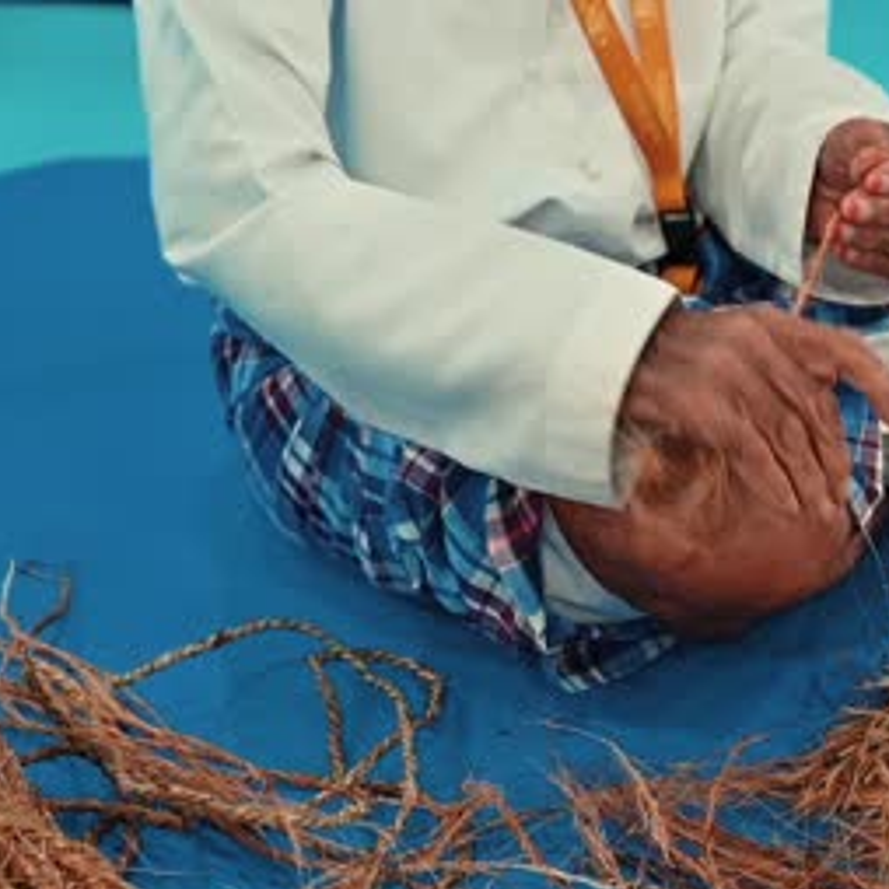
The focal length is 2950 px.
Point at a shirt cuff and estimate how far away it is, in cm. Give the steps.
Position in the image: (596, 386)
Edges: (565, 495), (631, 271)
Span in pixels = √((631 − 565)² + (495 − 271)²) = 234 px
True span ≈ 15.0 cm
Distance = focal length × true span ÷ span in pixels = 2950 × 15.0 ÷ 234 = 189.1 cm
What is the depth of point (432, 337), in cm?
195.3
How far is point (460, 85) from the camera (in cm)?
220.8
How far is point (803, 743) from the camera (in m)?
2.201
